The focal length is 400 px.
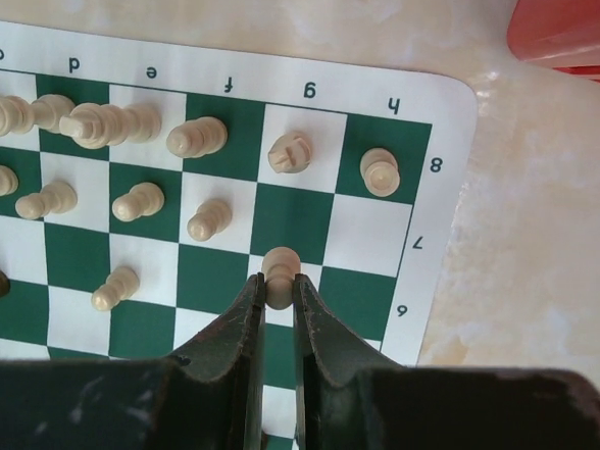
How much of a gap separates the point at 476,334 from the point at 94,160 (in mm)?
211

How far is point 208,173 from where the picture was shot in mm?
192

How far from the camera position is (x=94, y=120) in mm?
140

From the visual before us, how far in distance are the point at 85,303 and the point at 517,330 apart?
0.230 m

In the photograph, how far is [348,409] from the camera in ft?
0.144

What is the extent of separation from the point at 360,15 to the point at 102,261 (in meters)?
0.175

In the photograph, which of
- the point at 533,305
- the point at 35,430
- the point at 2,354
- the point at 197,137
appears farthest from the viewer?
the point at 2,354

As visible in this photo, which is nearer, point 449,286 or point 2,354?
point 449,286

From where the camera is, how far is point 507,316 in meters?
0.201

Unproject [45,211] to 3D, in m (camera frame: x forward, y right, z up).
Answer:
(0.183, -0.119, 0.006)

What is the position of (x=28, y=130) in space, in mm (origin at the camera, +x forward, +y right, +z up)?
(161, -112, 39)

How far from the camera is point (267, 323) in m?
0.212

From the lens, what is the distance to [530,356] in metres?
0.206

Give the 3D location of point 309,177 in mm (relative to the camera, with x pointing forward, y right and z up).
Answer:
(188, 4, 22)

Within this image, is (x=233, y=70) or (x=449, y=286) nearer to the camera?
(x=233, y=70)

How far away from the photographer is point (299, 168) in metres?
0.162

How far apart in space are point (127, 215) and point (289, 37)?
105mm

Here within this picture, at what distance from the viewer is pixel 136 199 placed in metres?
0.177

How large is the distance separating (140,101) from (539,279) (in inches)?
8.22

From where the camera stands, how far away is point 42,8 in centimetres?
17.8

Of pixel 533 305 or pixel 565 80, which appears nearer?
pixel 565 80

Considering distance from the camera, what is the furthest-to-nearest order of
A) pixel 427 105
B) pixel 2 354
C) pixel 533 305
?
pixel 2 354, pixel 533 305, pixel 427 105

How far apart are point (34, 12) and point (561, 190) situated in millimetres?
253
